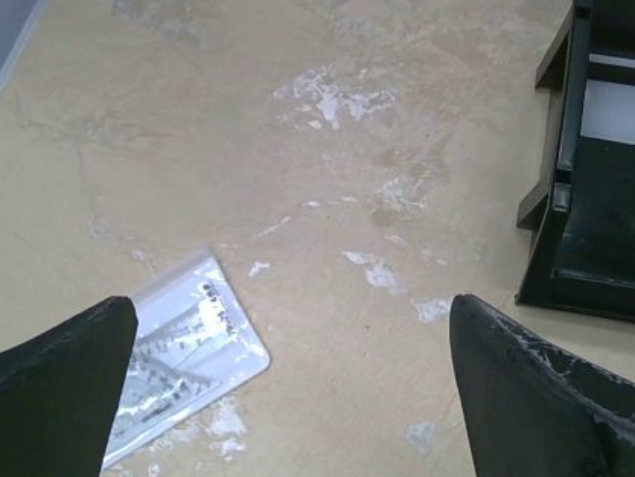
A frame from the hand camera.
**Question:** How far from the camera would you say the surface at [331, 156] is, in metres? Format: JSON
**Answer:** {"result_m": 0.372}

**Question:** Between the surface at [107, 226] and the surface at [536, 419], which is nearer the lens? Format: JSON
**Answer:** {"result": "surface at [536, 419]"}

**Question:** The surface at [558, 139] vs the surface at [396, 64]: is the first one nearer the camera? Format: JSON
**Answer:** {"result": true}

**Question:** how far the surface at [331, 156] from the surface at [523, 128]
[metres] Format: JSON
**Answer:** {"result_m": 0.121}

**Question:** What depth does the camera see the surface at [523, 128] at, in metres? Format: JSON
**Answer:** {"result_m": 0.364}

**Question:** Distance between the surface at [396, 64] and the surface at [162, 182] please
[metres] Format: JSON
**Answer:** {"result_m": 0.170}

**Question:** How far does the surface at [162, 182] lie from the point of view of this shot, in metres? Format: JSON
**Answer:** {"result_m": 0.380}

